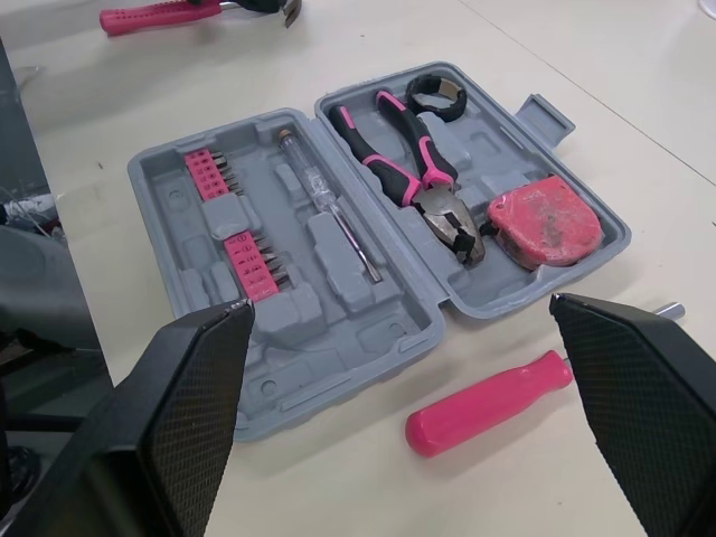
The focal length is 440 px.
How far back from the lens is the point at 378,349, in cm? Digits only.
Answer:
22.1
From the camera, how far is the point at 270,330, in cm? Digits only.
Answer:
21.6
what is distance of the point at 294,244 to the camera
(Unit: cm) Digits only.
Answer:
25.2
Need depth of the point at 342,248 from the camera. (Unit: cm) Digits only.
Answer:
24.7
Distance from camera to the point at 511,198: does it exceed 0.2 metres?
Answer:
yes
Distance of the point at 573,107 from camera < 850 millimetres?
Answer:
yes
